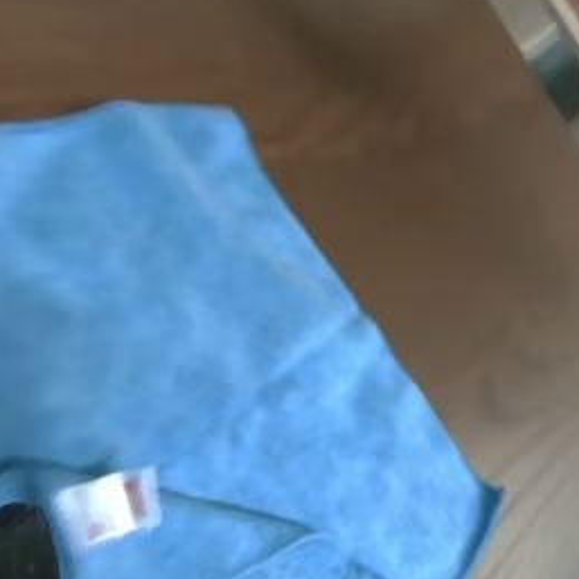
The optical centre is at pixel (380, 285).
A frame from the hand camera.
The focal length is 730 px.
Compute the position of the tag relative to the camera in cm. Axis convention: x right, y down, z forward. (-9.5, 7.8, 25.5)
